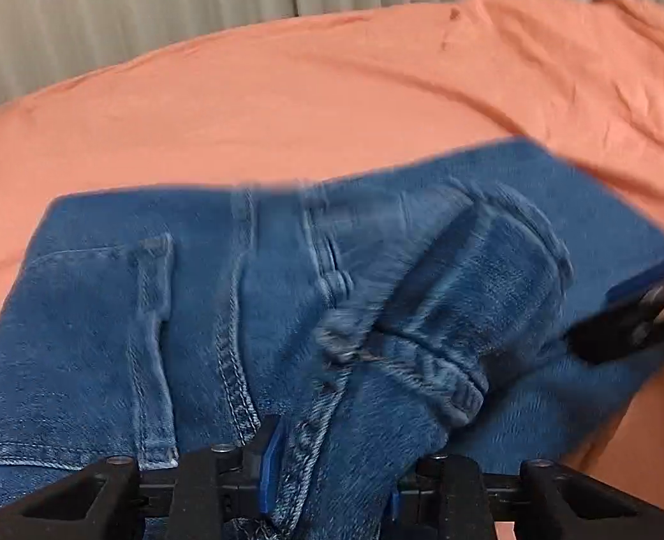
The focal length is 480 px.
Query: What distance separates the point at <50, 399> from the point at <411, 59>, in meters?
Result: 0.584 m
Query: What's the length of the vector from the point at <332, 495> to the point at <446, 464>, in meters?
Result: 0.038 m
Query: Let me check the distance from the point at <25, 67> to the point at <468, 36>. Measure in meters.
Result: 1.162 m
